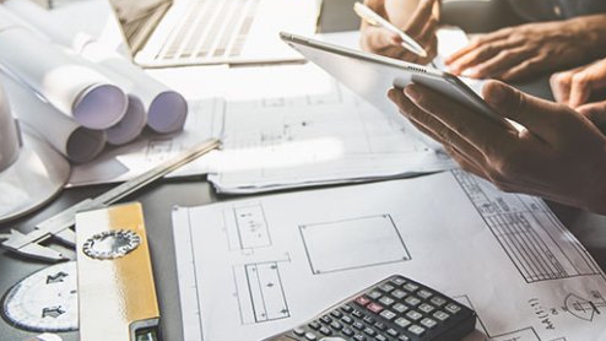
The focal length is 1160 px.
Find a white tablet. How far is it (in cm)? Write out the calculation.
Pixel: (385, 76)
Edges: (282, 39), (510, 125)
Apparent size = √((510 − 282)² + (125 − 39)²) = 244 px
Actual size ≈ 22.8 cm
Distance from the camera = focal length × actual size / apparent size = 1160 × 22.8 / 244 = 108.4 cm
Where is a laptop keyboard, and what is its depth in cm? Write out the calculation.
Pixel: (211, 28)
Edges: (157, 55), (258, 5)
Apparent size = √((258 − 157)² + (55 − 5)²) = 113 px
Actual size ≈ 16.5 cm
Distance from the camera = focal length × actual size / apparent size = 1160 × 16.5 / 113 = 169.4 cm
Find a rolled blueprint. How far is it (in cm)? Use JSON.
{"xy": [31, 57], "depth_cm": 129.3}
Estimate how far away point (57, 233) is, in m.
1.08
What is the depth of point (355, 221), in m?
1.12
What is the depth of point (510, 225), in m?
1.12
